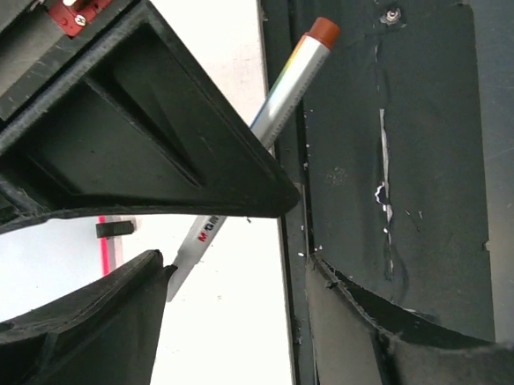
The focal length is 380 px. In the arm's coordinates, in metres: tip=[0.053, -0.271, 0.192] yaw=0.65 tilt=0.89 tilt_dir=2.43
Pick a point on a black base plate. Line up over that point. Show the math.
Black base plate: at (421, 176)
Where the gripper would land: (296, 232)
Gap right in the picture ≈ 0.098 m
Gap up in the picture ≈ 0.046 m
Picture right, in the arm's axes = (cos(yaw), sin(yaw)) = (cos(0.65), sin(0.65)) = (0.796, 0.605)
Picture up, in the arm's axes = (-sin(yaw), cos(yaw)) = (-0.605, 0.796)
Move = gap right × picture right + gap up × picture up = 0.098 × (0.796, 0.605) + 0.046 × (-0.605, 0.796) = (0.050, 0.096) m
Target = tip + move = (0.053, -0.271) + (0.050, 0.096) = (0.103, -0.175) m
Distance to move = √(0.050² + 0.096²) = 0.108 m
Lined up before the move (within 0.02 m)? 0.108 ≥ 0.02, so no
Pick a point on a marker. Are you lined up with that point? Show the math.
Marker: at (289, 84)
Where the gripper would land: (296, 232)
Gap right in the picture ≈ 0.024 m
Gap up in the picture ≈ 0.062 m
Picture right, in the arm's axes = (cos(yaw), sin(yaw)) = (cos(0.65), sin(0.65)) = (0.796, 0.605)
Picture up, in the arm's axes = (-sin(yaw), cos(yaw)) = (-0.605, 0.796)
Move = gap right × picture right + gap up × picture up = 0.024 × (0.796, 0.605) + 0.062 × (-0.605, 0.796) = (-0.018, 0.064) m
Target = tip + move = (0.053, -0.271) + (-0.018, 0.064) = (0.035, -0.207) m
Distance to move = √((-0.018)² + 0.064²) = 0.066 m
Lined up (within 0.02 m)? 0.066 ≥ 0.02, so no
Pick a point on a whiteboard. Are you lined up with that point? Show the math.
Whiteboard: at (102, 251)
Where the gripper would land: (296, 232)
Gap right in the picture ≈ -0.181 m
Gap up in the picture ≈ -0.021 m
Picture right, in the arm's axes = (cos(yaw), sin(yaw)) = (cos(0.65), sin(0.65)) = (0.796, 0.605)
Picture up, in the arm's axes = (-sin(yaw), cos(yaw)) = (-0.605, 0.796)
Move = gap right × picture right + gap up × picture up = -0.181 × (0.796, 0.605) + (-0.021) × (-0.605, 0.796) = (-0.131, -0.126) m
Target = tip + move = (0.053, -0.271) + (-0.131, -0.126) = (-0.078, -0.397) m
Distance to move = √((-0.131)² + (-0.126)²) = 0.182 m
Lined up (within 0.02 m)? 0.182 ≥ 0.02, so no
